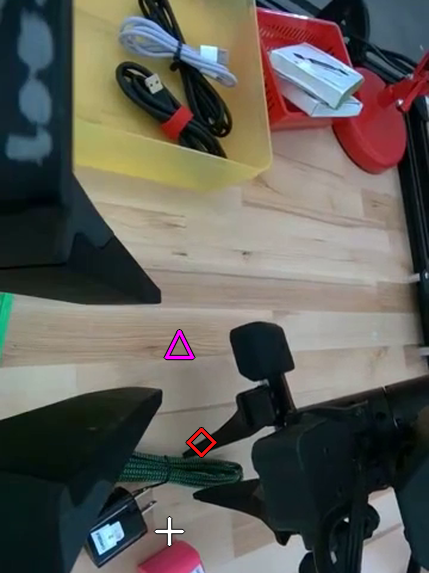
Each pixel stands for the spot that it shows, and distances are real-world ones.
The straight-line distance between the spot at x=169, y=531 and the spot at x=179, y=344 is fifteen centimetres.
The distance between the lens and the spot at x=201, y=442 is thirty centimetres.
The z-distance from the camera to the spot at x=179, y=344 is thirty-four centimetres.
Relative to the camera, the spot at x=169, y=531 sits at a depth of thirty centimetres.
